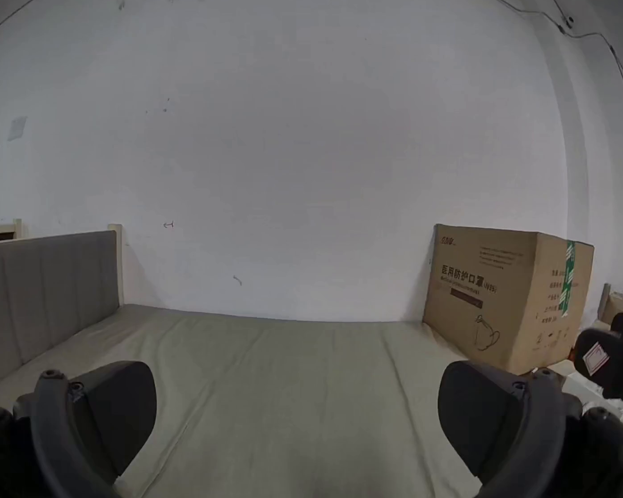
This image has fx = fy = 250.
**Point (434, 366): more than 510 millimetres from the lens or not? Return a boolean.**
True

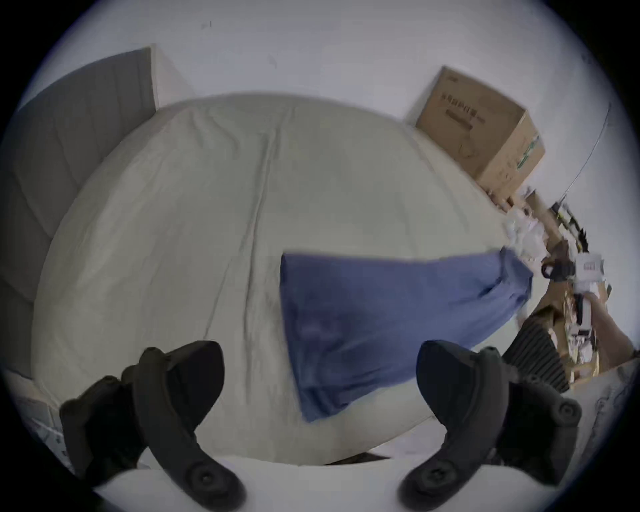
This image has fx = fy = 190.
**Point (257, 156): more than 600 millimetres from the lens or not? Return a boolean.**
False

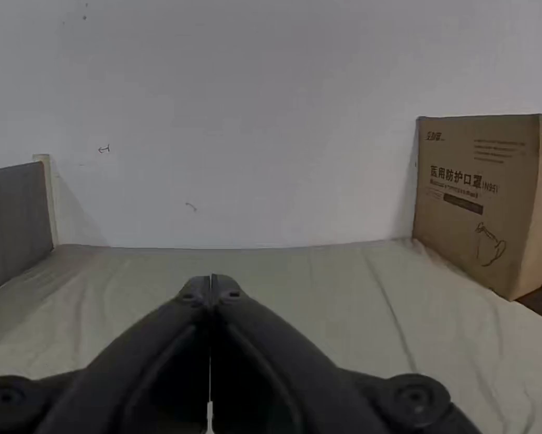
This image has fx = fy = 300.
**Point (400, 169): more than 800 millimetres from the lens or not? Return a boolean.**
True

